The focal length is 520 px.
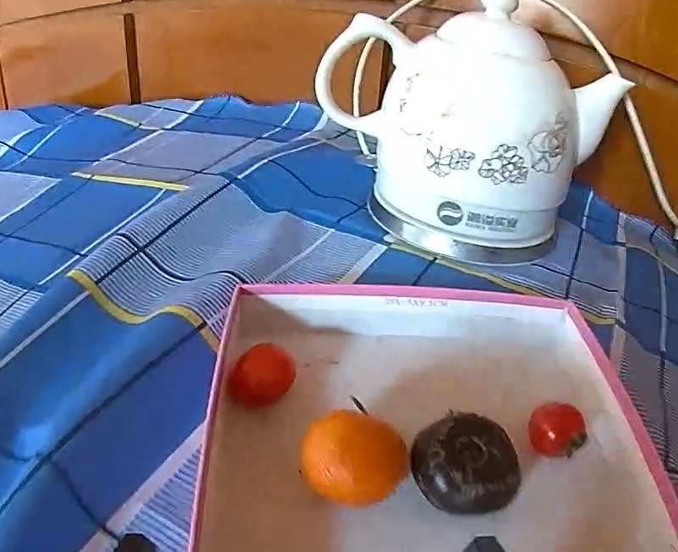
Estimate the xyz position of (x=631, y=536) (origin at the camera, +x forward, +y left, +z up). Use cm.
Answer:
(18.0, -13.1, -10.4)

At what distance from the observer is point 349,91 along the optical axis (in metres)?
0.575

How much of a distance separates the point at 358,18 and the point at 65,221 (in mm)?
279

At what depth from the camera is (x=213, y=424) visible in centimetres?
18.9

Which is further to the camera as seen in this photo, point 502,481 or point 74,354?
point 74,354

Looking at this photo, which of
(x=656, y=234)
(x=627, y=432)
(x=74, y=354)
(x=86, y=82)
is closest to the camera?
(x=627, y=432)

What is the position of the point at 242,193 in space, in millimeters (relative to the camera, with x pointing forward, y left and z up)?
(400, 74, 66)

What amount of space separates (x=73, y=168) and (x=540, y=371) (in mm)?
478

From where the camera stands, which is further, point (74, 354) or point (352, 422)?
point (74, 354)

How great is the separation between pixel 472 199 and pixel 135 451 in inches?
10.26

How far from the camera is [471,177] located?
336 millimetres

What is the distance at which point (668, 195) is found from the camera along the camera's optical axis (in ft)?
1.495

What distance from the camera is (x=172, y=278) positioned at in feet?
1.050

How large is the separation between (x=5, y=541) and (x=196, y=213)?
0.865ft

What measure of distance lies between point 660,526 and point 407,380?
0.140 meters

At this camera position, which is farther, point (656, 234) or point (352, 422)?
point (656, 234)

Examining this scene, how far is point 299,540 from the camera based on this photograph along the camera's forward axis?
0.175 metres

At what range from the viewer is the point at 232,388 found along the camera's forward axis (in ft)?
0.727

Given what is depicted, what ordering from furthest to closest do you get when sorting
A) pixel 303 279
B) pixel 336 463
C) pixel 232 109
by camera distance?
pixel 232 109
pixel 303 279
pixel 336 463

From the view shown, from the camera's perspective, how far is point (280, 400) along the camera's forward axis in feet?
0.769

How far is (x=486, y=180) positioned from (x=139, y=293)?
0.232m

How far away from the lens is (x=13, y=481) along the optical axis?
16.2 centimetres

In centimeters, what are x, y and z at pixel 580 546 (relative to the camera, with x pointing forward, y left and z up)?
(17.7, -10.3, -10.5)
